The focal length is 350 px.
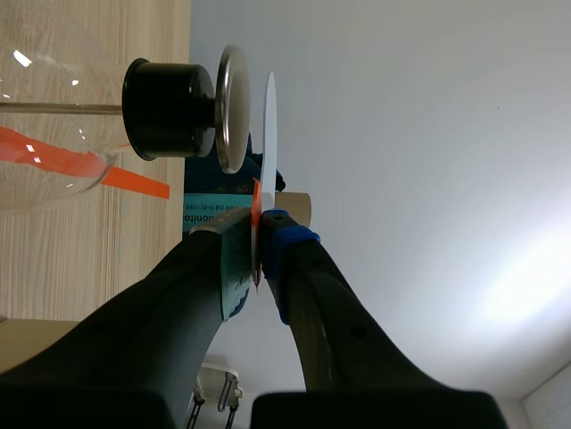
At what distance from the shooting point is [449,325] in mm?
1665

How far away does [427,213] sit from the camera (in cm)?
117.9

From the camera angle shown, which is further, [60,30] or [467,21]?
[467,21]

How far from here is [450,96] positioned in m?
0.908

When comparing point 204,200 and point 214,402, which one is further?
point 214,402

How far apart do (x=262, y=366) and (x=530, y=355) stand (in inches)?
57.46

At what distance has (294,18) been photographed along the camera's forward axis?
805mm

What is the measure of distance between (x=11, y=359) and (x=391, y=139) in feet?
3.205

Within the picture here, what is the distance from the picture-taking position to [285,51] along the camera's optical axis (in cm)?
85.2

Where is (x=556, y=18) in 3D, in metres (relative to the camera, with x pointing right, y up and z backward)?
(0.607, 0.444, -0.788)

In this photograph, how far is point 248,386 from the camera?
2262 mm

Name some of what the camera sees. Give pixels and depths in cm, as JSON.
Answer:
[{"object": "metal top plate", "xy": [229, 109], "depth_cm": 12.4}]

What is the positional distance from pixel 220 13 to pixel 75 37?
61.6 centimetres

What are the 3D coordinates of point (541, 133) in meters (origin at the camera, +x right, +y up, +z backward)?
(0.699, 0.220, -0.963)

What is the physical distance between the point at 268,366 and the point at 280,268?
2.176 meters

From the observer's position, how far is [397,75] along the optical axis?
881 millimetres

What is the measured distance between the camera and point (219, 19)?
807mm

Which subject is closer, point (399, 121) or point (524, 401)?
point (399, 121)
